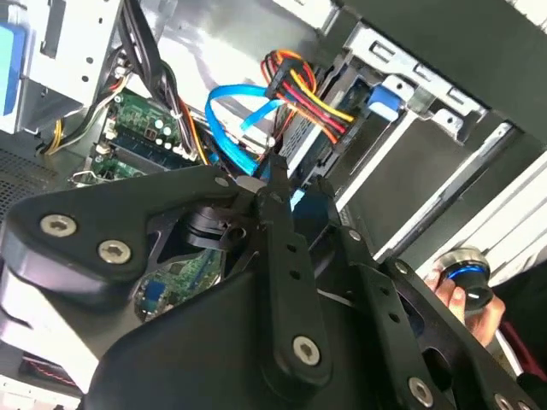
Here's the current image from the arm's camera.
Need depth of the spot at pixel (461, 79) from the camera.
15.6 centimetres
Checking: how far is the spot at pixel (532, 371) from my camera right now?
77.3 centimetres
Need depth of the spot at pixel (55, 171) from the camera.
32.6 centimetres
